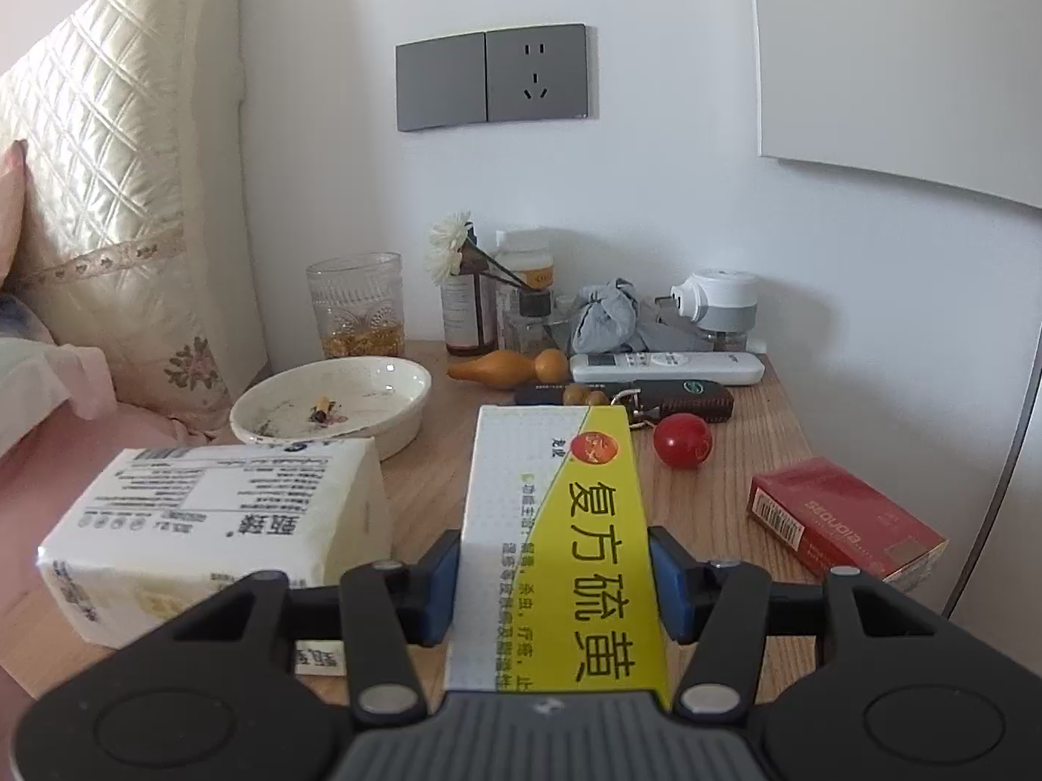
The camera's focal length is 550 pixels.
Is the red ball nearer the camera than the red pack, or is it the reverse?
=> Pretty sure it's the red pack.
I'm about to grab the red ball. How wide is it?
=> 31 millimetres
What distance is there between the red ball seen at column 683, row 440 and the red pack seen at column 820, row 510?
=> The distance is about 85 millimetres.
